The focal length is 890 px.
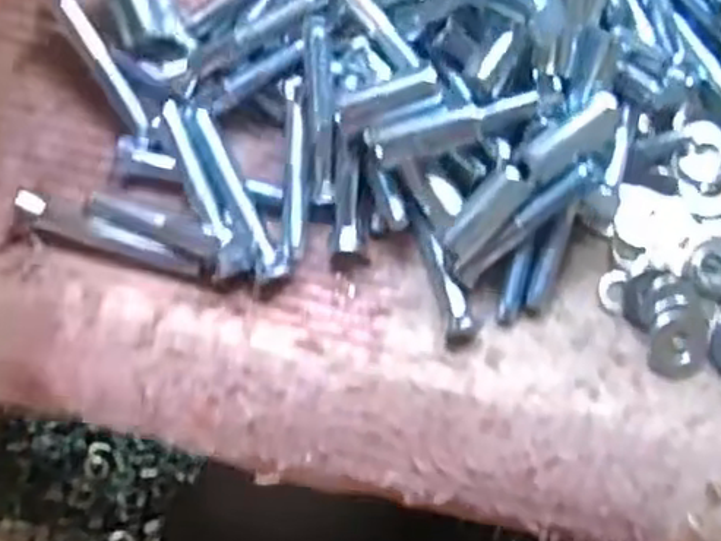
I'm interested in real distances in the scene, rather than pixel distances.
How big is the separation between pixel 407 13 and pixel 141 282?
0.123 m

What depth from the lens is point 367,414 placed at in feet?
0.981

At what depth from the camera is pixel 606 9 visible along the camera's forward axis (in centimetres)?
29.2

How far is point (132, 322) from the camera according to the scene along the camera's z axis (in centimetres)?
31.1

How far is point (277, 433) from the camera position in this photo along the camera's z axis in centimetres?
30.4

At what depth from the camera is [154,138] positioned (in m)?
0.326

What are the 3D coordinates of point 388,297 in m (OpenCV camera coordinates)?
(0.012, 0.010, 0.311)

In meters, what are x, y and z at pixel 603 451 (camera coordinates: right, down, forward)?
(0.080, 0.060, 0.284)

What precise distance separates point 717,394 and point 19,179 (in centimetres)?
24.5

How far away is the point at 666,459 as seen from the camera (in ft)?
0.908

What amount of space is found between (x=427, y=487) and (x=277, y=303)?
0.079 metres

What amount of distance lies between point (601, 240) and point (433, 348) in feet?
0.229

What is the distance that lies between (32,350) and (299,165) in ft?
0.333

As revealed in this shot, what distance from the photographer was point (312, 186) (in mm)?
315

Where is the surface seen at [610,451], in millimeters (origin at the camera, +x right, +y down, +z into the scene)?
(83, 60, 283)

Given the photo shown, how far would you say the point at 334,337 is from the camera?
30.6 cm

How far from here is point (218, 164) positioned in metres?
0.313
